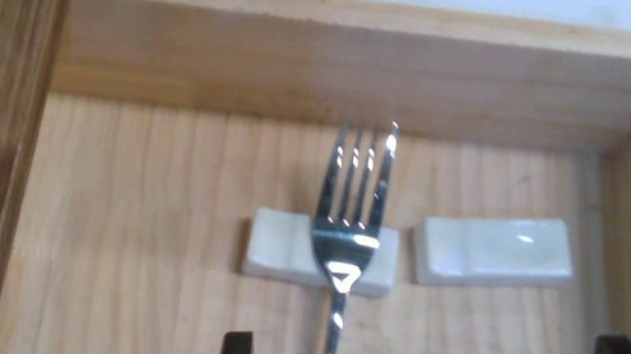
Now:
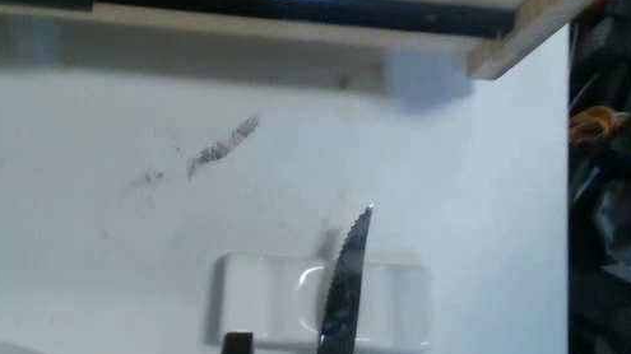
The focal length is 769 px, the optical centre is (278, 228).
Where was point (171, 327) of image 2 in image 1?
out of view
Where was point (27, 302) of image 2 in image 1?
out of view
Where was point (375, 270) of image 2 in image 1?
out of view
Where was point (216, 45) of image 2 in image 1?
out of view
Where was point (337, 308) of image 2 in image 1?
out of view
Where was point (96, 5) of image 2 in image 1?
out of view
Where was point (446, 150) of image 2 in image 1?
out of view
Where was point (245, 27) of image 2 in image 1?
out of view
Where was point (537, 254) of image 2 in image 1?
out of view
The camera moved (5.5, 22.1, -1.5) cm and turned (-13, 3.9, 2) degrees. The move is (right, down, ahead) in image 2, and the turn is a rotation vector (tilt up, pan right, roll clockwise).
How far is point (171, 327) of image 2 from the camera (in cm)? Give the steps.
Match in image 1: out of view, so can't triangulate
Depth by eye ~ 37.8 cm
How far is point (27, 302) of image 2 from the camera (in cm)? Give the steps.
Match in image 1: out of view, so can't triangulate
Depth by eye ~ 37.1 cm
